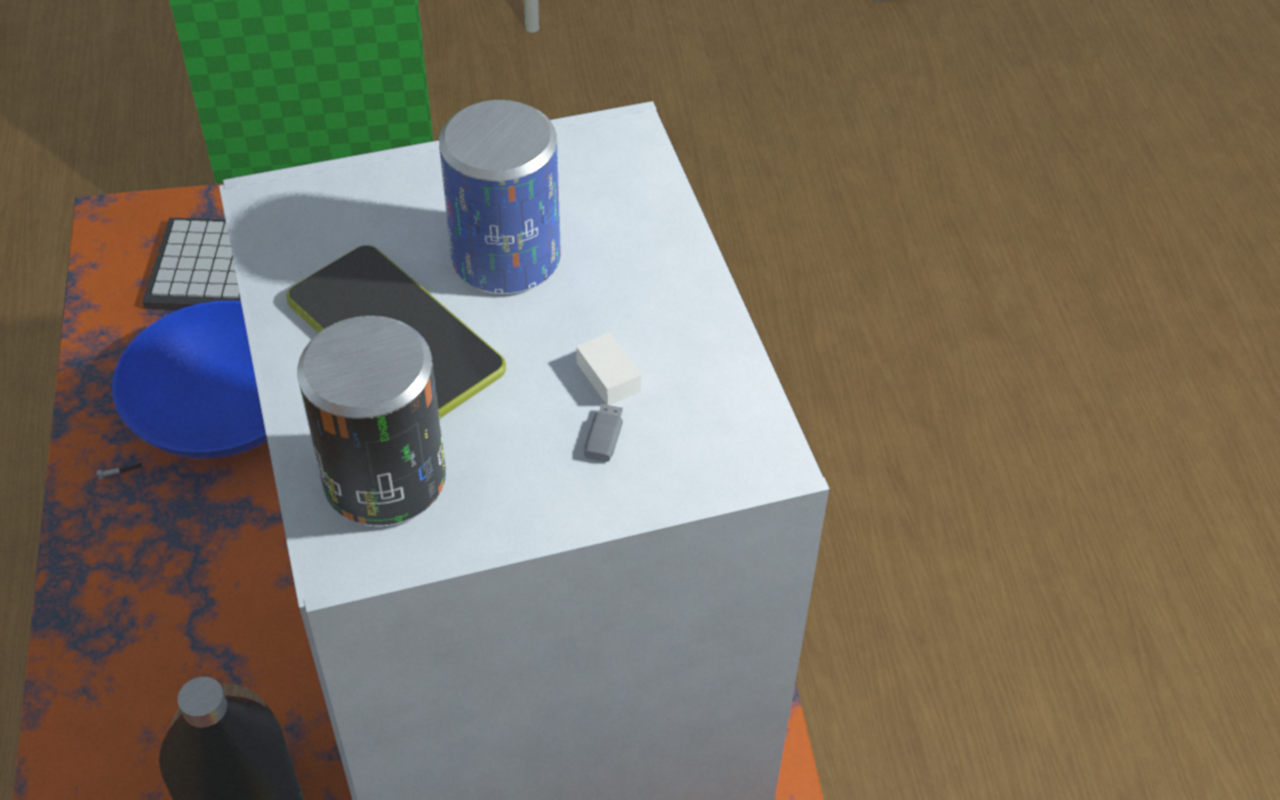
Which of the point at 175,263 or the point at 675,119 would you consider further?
the point at 675,119

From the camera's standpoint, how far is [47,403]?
2642mm

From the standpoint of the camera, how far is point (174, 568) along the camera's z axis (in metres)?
1.536

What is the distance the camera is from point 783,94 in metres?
3.158

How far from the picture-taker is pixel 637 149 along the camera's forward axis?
1171mm

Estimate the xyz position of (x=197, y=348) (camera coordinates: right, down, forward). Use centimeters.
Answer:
(-46.0, -5.4, 168.8)

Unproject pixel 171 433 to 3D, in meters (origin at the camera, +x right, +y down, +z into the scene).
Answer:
(-0.470, 0.034, 1.628)

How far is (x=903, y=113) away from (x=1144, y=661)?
1226 millimetres

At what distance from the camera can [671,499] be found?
3.193 ft

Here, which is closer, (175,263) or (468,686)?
(468,686)

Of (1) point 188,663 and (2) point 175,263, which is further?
(2) point 175,263

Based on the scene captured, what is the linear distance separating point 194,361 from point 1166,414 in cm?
164.6

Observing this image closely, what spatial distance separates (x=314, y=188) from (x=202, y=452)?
0.501 metres

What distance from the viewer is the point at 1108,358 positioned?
8.975ft

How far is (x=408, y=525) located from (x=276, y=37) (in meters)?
1.608

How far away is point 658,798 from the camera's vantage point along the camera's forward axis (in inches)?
48.82

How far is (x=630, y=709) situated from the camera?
1.119 metres
